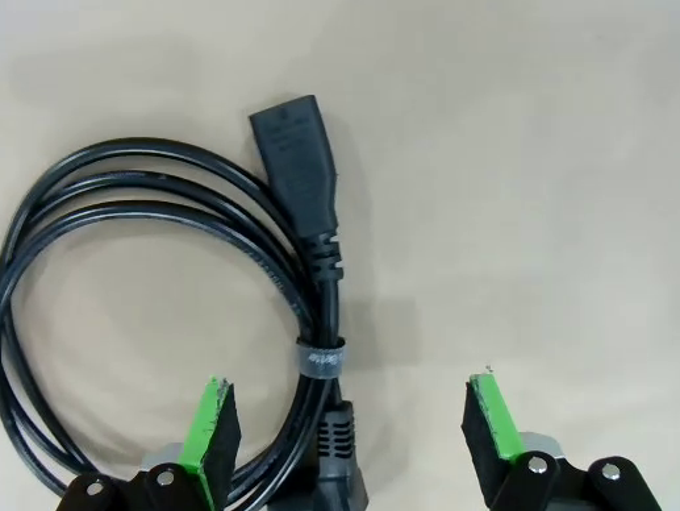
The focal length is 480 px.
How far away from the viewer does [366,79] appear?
162 millimetres

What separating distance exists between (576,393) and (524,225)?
3.30 inches

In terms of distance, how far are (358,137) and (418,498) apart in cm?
16.1

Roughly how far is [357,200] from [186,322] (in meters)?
0.080

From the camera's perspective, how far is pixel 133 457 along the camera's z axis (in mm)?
191

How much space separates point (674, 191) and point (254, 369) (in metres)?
0.196

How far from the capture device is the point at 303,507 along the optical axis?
0.162 meters

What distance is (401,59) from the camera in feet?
0.528

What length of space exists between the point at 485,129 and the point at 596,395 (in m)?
0.131

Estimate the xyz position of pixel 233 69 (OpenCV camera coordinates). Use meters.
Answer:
(-0.038, -0.067, 0.160)

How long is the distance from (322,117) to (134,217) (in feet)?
0.260

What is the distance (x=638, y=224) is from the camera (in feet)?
0.578

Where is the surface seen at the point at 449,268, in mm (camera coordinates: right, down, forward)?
(41, 5, 177)

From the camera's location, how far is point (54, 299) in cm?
17.4

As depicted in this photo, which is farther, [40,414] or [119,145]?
[40,414]

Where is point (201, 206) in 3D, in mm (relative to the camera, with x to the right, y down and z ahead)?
(-50, -18, 167)

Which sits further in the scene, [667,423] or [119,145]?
[667,423]

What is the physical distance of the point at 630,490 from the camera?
0.082 meters

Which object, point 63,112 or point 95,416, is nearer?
point 63,112

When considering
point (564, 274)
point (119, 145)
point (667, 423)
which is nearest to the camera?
point (119, 145)

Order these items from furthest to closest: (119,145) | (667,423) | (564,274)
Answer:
(667,423) → (564,274) → (119,145)

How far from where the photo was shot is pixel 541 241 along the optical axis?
17.6 cm

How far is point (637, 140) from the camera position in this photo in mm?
169
